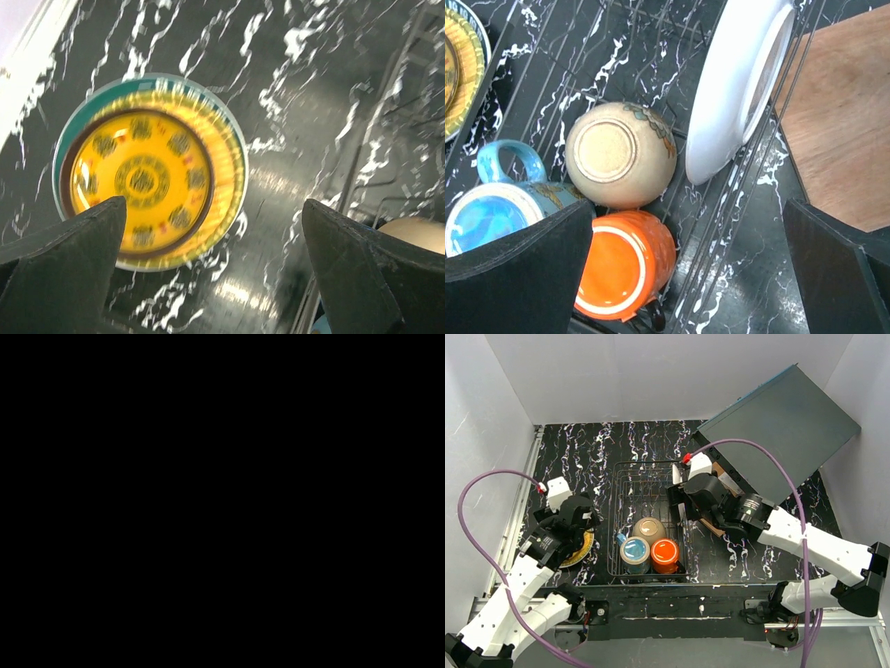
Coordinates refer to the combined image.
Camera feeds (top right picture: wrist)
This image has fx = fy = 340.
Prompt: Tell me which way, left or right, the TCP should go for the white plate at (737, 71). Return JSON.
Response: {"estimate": "right"}

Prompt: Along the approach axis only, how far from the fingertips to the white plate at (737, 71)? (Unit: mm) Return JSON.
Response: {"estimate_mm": 93}

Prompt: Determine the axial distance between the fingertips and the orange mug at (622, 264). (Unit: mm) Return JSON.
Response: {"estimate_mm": 32}

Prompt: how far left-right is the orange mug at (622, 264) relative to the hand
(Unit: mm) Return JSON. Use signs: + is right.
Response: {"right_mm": -54}

